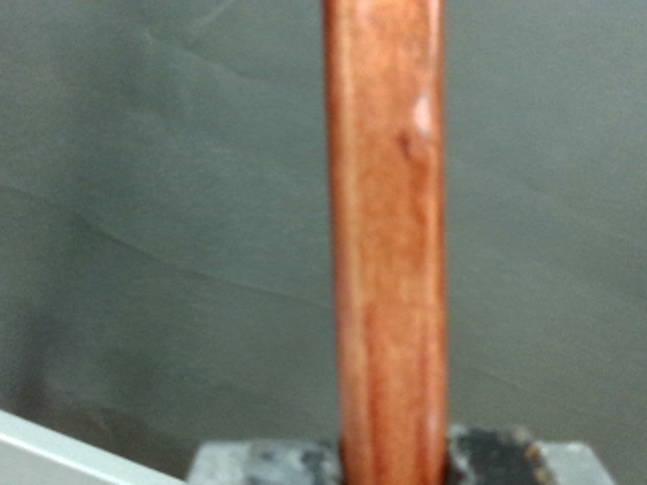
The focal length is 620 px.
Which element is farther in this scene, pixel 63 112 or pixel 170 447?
pixel 170 447

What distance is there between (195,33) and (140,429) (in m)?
0.293

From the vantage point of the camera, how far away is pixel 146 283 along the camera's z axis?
0.425 m

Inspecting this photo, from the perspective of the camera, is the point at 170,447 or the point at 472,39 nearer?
the point at 472,39

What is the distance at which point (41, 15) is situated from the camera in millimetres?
372

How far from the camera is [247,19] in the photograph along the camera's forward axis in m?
0.353

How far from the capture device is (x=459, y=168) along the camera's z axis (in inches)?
14.70

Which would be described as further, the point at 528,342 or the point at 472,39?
the point at 528,342

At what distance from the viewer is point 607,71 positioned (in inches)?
13.53

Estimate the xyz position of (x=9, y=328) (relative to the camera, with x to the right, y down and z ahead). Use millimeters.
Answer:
(-238, 64, 456)

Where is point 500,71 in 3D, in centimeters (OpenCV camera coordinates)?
(9.4, -9.5, 35.0)

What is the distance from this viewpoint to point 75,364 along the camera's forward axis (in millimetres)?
458

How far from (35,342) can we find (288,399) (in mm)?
190

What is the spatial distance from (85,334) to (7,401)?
9.6 cm

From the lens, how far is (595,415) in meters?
0.431

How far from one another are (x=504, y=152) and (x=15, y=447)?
301 mm

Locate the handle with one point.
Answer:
[389, 243]

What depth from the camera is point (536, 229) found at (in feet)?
1.256
